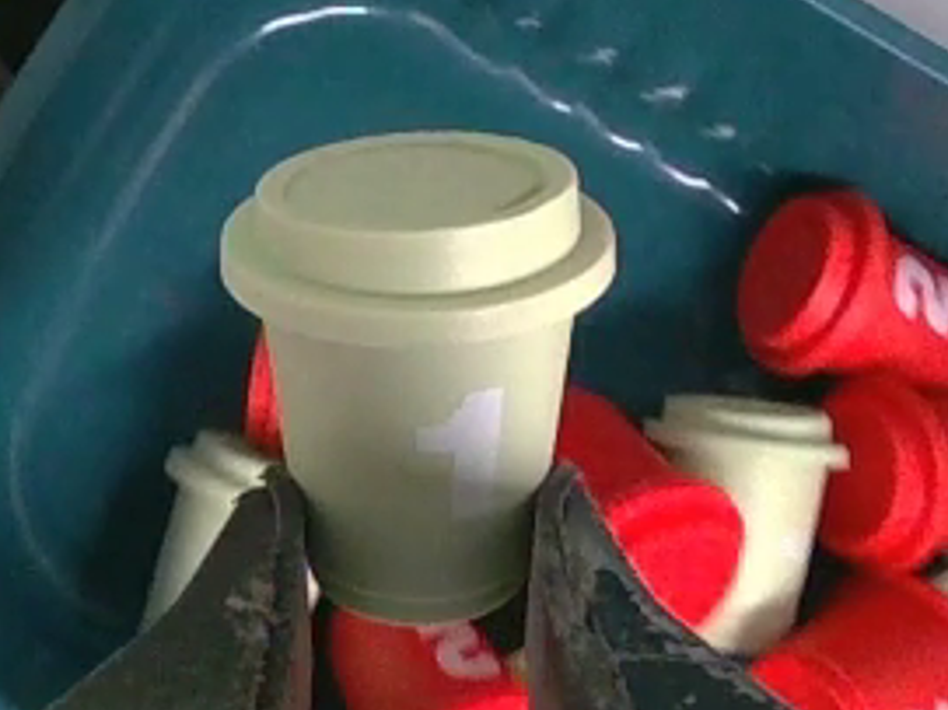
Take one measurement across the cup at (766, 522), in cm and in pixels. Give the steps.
Physical size ~ 4.2 cm
Endpoints: (736, 399), (792, 623)
Size in pixels = sqrt((792 - 736)**2 + (623 - 399)**2) = 231 px
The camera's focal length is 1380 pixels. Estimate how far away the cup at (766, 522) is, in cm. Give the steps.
Distance from the camera = focal length * physical size / size in pixels = 1380 * 4.2 / 231 = 25.1 cm
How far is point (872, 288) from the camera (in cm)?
24.8
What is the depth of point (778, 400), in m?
0.27
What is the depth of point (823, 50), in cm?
22.9
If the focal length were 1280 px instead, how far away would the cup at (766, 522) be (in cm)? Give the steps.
Distance from the camera = focal length * physical size / size in pixels = 1280 * 4.2 / 231 = 23.3 cm
